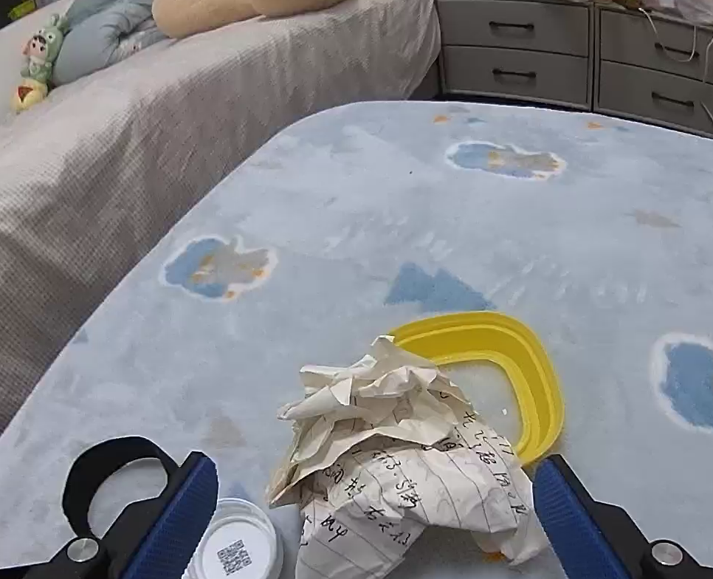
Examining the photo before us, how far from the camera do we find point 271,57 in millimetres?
695

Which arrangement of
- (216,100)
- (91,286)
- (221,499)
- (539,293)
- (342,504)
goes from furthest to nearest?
(216,100) → (91,286) → (539,293) → (221,499) → (342,504)

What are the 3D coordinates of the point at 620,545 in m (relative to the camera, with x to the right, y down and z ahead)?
(0.050, 0.047, 0.065)

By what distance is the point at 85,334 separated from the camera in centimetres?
25.6

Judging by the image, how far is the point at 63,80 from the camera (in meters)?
1.280

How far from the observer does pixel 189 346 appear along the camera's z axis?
8.97 inches

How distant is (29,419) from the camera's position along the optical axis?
0.211m

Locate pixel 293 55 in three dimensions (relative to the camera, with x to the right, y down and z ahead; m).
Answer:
(-0.116, -0.424, 0.735)

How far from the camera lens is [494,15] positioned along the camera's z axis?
107.6 centimetres

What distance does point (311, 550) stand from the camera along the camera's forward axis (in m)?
0.110

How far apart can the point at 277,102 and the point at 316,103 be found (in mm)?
107

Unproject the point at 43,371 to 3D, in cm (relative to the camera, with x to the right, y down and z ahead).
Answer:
(-38.6, 8.9, 45.4)

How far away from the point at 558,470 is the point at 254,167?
0.350 meters

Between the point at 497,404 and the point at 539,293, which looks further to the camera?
the point at 539,293

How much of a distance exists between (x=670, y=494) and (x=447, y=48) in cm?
136.1

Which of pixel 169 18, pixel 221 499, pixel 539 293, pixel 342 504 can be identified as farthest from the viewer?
pixel 169 18

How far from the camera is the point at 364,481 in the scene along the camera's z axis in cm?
11.6

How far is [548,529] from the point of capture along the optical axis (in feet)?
0.301

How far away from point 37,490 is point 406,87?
1137 mm

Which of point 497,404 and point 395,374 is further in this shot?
point 497,404

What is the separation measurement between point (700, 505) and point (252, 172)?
37.6 cm

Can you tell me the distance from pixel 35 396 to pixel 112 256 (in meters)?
0.338

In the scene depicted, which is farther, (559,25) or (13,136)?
(559,25)
